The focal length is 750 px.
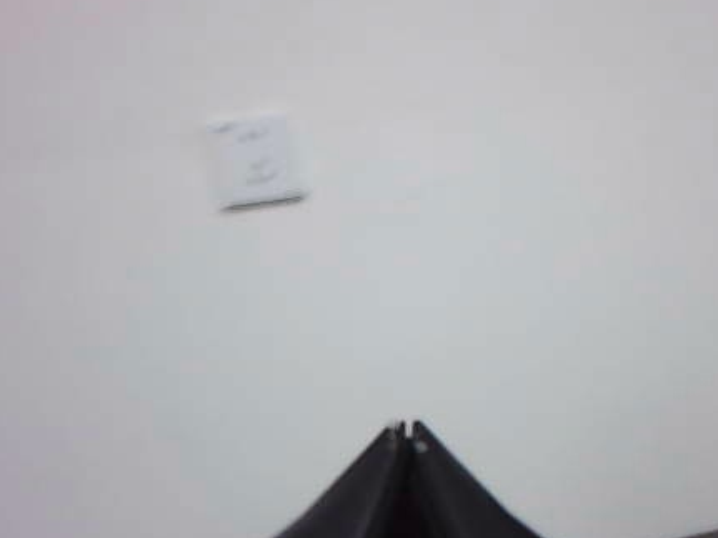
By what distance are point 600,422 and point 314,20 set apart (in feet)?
1.779

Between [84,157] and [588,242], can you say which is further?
[588,242]

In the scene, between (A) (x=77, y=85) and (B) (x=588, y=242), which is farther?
(B) (x=588, y=242)

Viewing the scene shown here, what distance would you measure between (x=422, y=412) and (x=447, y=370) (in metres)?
0.053

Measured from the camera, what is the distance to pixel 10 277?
76.5 centimetres

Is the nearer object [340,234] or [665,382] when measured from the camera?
[340,234]

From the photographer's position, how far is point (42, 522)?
0.768 metres

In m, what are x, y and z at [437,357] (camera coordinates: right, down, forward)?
(0.085, 0.097, 0.819)

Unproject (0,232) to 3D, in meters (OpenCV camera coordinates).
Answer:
(-0.347, -0.035, 0.763)

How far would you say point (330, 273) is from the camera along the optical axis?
806 millimetres

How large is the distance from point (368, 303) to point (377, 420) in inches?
5.00

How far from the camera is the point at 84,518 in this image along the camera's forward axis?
0.774m

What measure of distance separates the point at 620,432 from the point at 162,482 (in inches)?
20.00

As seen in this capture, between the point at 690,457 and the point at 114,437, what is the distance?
0.646m

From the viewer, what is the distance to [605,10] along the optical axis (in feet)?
2.757

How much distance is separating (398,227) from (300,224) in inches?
4.12

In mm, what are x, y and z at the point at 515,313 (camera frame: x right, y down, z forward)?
(174, 50, 830)

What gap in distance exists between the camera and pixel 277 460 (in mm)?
801

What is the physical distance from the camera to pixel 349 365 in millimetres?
809

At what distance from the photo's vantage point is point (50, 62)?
30.28 inches

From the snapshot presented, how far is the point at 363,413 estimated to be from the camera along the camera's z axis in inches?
31.97
